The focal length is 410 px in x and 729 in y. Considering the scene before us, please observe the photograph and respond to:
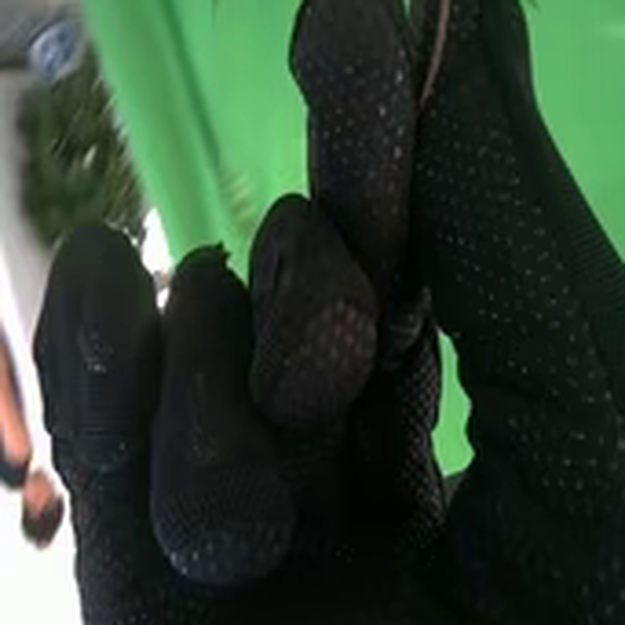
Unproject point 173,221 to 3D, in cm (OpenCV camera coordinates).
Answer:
(-45.7, -16.9, 131.8)

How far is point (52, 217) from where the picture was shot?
2.649 meters

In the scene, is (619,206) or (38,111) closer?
(619,206)

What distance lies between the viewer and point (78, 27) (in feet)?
8.475

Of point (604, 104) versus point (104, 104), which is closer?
point (604, 104)

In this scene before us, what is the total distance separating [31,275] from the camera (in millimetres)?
2617

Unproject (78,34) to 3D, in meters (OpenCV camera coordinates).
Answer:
(-1.560, -1.042, 2.588)

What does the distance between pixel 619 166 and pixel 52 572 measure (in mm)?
3516

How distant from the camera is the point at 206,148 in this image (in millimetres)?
1276

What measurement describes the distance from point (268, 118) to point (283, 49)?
0.124 meters

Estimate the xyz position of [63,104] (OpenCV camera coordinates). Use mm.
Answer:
(-1641, -773, 2566)

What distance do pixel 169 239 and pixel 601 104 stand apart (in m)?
1.244

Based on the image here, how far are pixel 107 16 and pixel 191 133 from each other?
1.054 feet

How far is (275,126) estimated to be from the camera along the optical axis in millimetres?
1252

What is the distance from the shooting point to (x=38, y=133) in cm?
256.3

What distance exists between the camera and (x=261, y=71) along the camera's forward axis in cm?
121.6

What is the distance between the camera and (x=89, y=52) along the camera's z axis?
2.595 meters

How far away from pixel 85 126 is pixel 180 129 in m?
1.772

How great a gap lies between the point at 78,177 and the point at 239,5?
1976mm

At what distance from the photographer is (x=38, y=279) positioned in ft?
8.722
